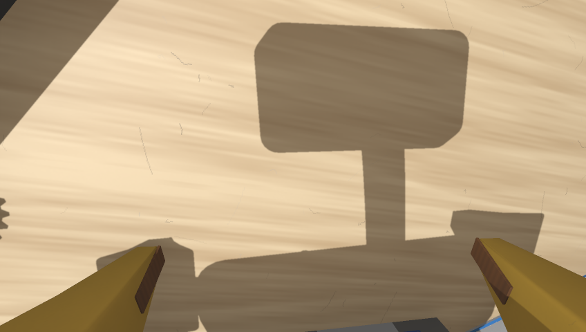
how far is point (137,19) off the gripper line vertically in the hand cam
Give it in cm. Count down as positive.
=> -6.9
Side offset from my fingertips to point (137,19) in cm? Positive means right.
=> -5.4
Tell me which is closer to the gripper: point (193,209) or point (551,248).
=> point (193,209)
